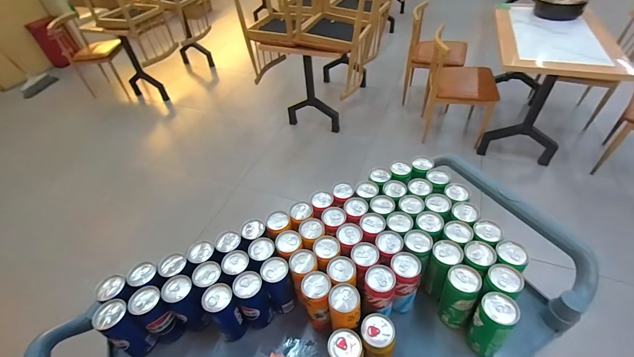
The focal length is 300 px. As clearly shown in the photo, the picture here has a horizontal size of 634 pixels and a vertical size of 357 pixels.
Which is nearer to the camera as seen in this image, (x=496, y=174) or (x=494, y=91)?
(x=494, y=91)

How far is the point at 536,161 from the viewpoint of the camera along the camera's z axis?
2.164 metres

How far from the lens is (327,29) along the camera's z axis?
2214mm

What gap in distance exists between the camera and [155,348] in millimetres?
620

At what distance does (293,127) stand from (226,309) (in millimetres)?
2119

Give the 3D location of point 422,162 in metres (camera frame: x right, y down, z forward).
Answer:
(0.265, -0.041, 0.764)

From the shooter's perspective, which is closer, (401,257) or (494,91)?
(401,257)

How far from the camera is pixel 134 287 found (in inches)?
22.11

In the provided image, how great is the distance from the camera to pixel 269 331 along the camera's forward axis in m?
0.648

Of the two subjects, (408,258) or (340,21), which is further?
(340,21)

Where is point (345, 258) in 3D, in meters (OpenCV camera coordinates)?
(0.057, 0.158, 0.601)

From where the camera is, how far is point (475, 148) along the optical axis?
7.678ft

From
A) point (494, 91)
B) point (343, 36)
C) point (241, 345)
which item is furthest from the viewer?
point (343, 36)

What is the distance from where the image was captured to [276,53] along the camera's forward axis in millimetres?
2464

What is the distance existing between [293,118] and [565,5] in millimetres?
2064

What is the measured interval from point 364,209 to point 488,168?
2050mm

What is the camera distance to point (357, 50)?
6.365 ft

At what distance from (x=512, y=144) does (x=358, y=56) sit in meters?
1.304

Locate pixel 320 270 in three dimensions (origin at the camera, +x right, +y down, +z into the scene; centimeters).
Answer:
(0.8, 17.9, 59.3)

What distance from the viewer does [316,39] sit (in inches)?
78.38

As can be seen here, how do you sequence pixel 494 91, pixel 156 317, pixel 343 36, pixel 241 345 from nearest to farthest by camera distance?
pixel 156 317 < pixel 241 345 < pixel 494 91 < pixel 343 36

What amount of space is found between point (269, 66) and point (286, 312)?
224.4 cm

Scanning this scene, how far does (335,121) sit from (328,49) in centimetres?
62.1
